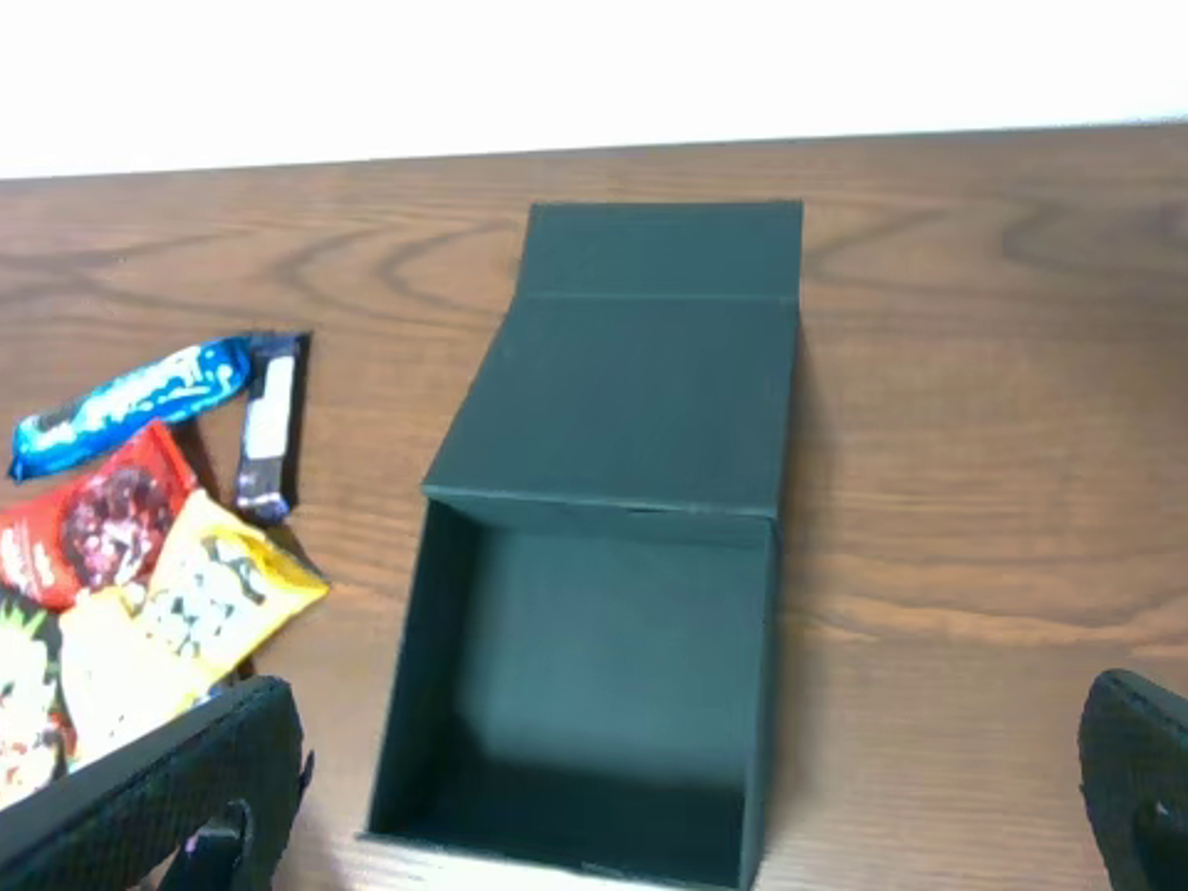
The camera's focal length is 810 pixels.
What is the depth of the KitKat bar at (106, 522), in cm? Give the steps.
Physical span ≈ 13.6 cm
Endpoints: (8, 581), (191, 473)
Apparent span = √((191 − 8)² + (581 − 473)²) = 212 px
Depth = focal length × physical span / apparent span = 810 × 13.6 / 212 = 52.0 cm
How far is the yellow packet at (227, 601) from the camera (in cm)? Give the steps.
Physical span ≈ 8.9 cm
Endpoints: (162, 551), (270, 634)
Apparent span = √((270 − 162)² + (634 − 551)²) = 136 px
Depth = focal length × physical span / apparent span = 810 × 8.9 / 136 = 53.0 cm
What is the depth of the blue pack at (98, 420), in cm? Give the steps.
Physical span ≈ 18.0 cm
Endpoints: (13, 457), (248, 357)
Apparent span = √((248 − 13)² + (457 − 357)²) = 255 px
Depth = focal length × physical span / apparent span = 810 × 18.0 / 255 = 57.2 cm
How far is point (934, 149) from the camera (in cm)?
56.0
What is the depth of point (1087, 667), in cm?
44.3
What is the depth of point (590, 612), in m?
0.50
